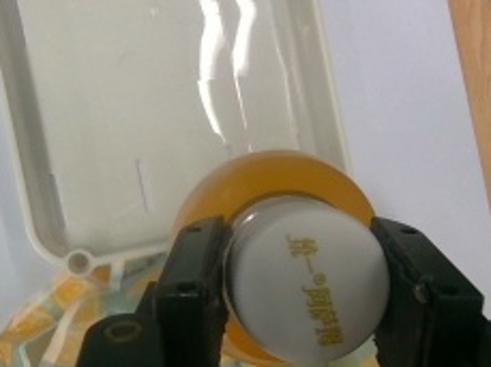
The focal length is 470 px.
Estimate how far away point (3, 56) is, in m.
0.28
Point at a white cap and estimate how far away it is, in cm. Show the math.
Position in the image: (305, 262)
Endpoints: (228, 281), (387, 281)
Size in the image = 387 − 228 = 159 px
Real size ≈ 3.1 cm
Depth = focal length × real size / size in the image = 470 × 3.1 / 159 = 9.2 cm
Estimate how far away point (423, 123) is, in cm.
38.4
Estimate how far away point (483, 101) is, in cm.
42.7
